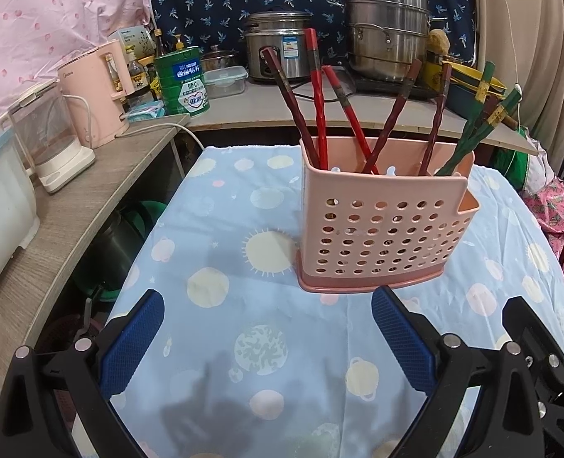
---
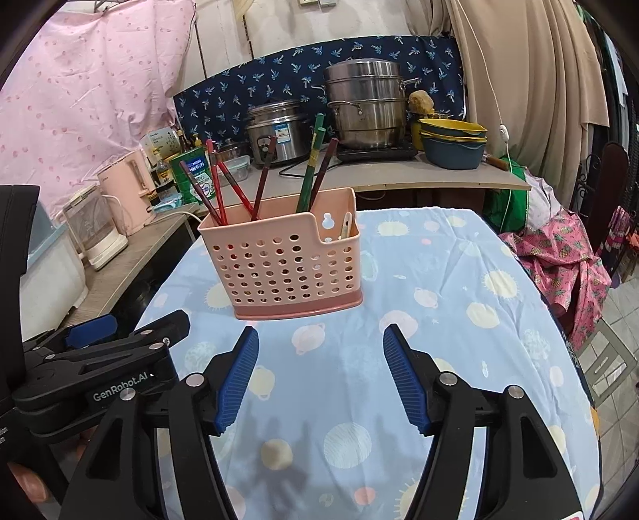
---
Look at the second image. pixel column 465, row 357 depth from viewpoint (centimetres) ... 23.5
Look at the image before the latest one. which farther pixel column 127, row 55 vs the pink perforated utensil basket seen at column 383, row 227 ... pixel column 127, row 55
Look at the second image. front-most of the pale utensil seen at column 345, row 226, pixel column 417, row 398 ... pixel column 417, row 398
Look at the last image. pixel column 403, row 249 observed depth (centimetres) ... 41.3
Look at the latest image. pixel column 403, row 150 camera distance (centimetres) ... 73.0
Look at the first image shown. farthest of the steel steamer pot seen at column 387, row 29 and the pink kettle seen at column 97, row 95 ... steel steamer pot
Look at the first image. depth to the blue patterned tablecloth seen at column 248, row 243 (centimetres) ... 31.1
